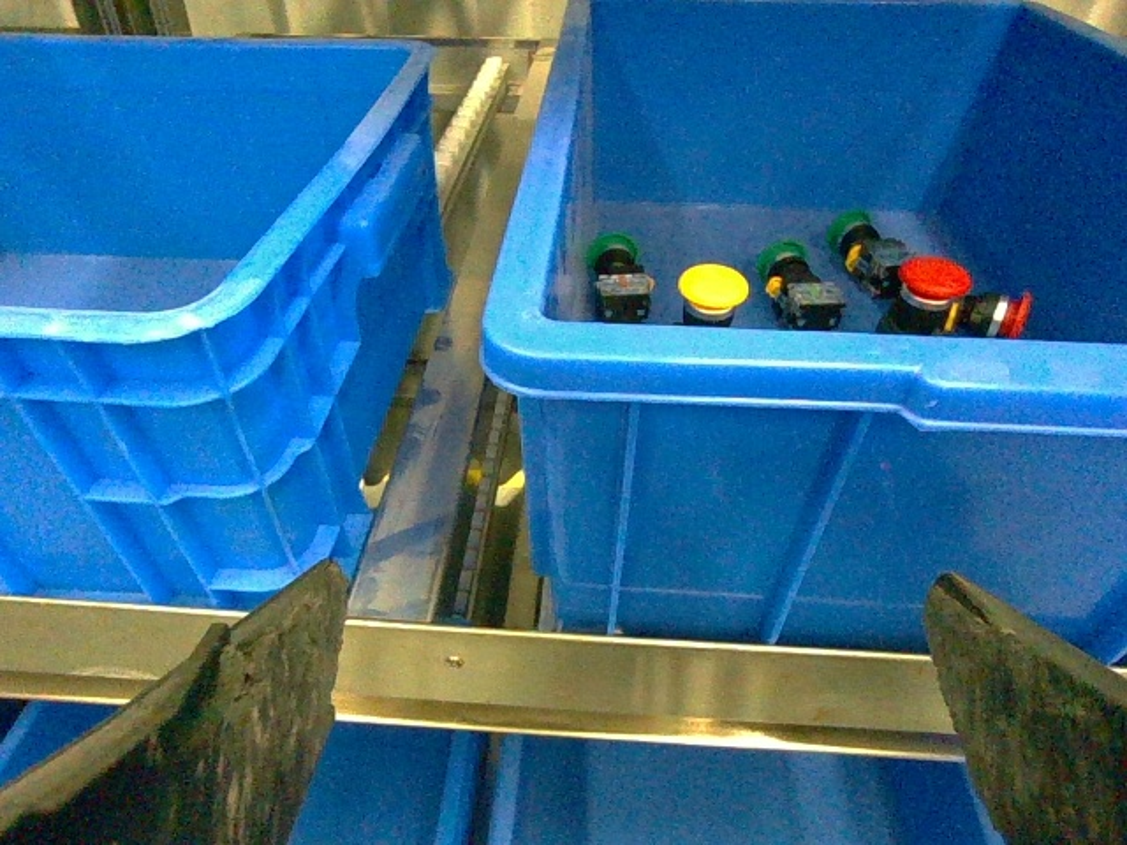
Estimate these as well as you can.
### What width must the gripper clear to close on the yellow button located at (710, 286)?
roughly 0.043 meters

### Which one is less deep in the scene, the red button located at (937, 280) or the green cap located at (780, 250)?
the red button

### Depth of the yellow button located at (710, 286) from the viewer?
roughly 0.436 meters

